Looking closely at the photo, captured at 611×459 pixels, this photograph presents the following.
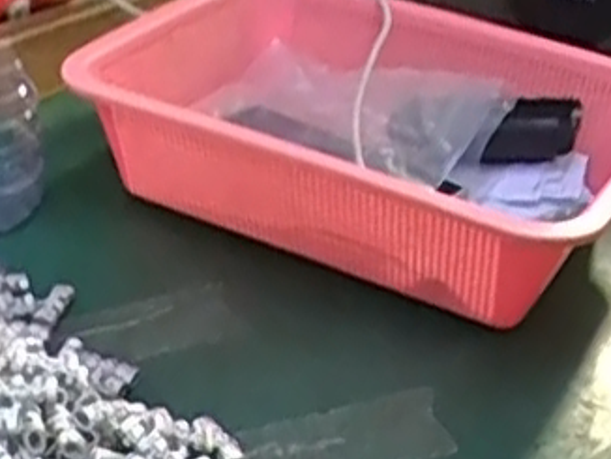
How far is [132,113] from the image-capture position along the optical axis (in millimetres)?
553

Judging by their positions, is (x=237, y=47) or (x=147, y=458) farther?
(x=237, y=47)

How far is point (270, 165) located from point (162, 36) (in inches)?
5.50

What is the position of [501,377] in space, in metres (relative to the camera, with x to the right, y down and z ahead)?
(0.094, 0.071, 0.508)

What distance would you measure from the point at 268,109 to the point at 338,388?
0.732 ft

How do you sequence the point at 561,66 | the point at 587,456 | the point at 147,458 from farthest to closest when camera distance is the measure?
the point at 561,66
the point at 587,456
the point at 147,458

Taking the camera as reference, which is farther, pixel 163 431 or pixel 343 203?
pixel 343 203

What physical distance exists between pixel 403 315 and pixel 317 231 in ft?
0.201

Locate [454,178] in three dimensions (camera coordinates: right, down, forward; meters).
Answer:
(0.083, -0.028, 0.597)

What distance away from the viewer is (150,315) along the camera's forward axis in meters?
0.530

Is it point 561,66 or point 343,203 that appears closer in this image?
point 343,203

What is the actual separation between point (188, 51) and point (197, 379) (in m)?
0.229

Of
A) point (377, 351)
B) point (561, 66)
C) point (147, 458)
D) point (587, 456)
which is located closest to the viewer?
point (147, 458)

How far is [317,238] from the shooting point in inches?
21.63

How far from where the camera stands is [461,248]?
0.489 metres

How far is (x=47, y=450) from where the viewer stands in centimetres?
40.3

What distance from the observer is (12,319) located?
19.92 inches

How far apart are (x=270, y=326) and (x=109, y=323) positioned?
0.078 metres

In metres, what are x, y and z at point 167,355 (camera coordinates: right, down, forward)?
(-0.064, 0.059, 0.500)

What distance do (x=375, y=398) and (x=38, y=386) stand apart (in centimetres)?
15.4

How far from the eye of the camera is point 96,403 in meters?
0.422

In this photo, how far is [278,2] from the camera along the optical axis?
0.688 meters

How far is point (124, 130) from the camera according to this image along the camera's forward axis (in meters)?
0.566
